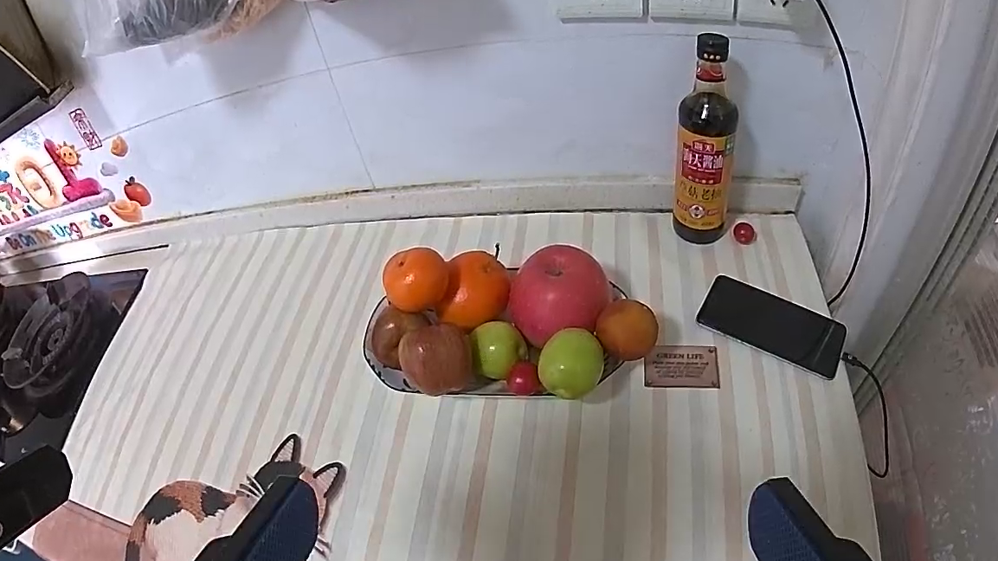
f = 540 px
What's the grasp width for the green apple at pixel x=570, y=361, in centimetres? 5.3 cm.
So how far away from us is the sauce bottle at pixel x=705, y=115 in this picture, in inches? 18.9 in.
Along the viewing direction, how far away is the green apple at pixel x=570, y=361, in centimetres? 44.1 cm.
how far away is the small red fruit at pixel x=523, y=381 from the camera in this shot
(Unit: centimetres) 47.0 cm.
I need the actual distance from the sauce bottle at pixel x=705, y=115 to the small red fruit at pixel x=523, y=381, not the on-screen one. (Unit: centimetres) 31.3 cm.
